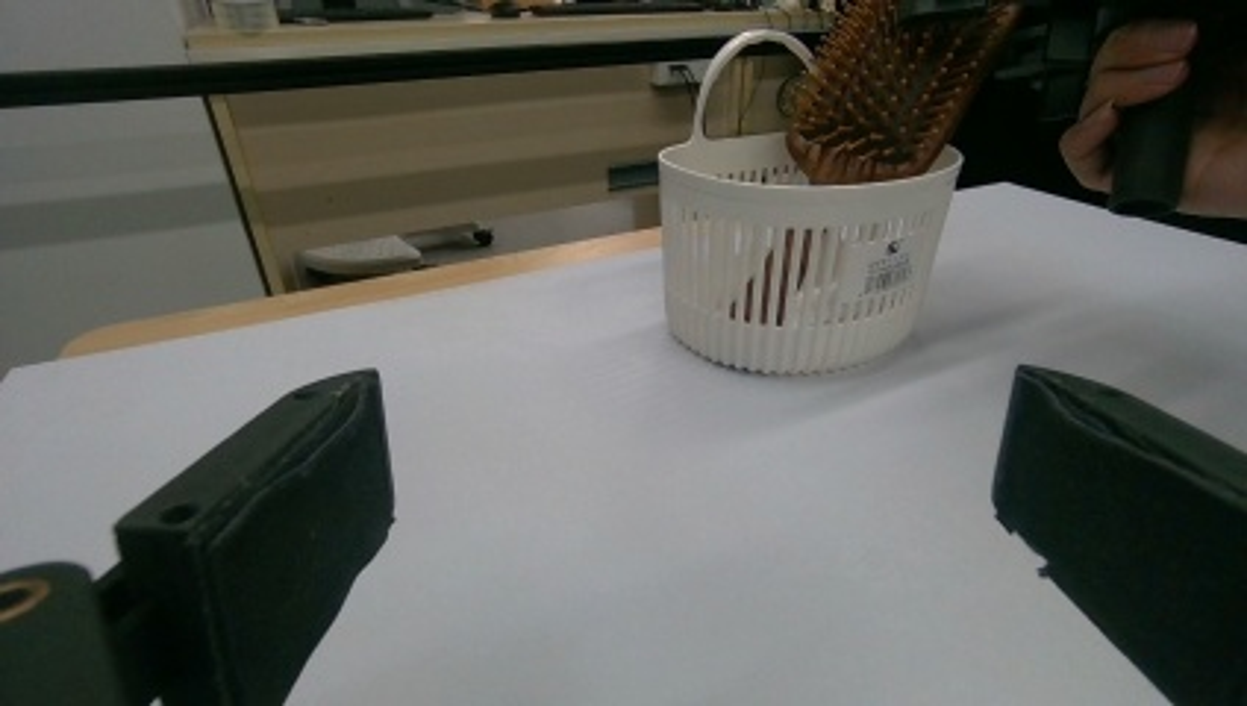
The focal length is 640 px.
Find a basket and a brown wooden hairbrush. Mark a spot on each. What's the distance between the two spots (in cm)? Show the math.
Basket: pixel (798, 260), depth ≈ 29.7 cm
Brown wooden hairbrush: pixel (889, 86), depth ≈ 32.5 cm
Gap in the image plane ≈ 10.8 cm
Depth gap = 32.5 - 29.7 = 2.8 cm
Total distance = √(gap in the image plane² + depth gap²) = √(10.8² + 2.8²) = 11.2 cm
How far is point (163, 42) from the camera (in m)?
1.071
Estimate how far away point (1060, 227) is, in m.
0.523
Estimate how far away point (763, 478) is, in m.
0.266
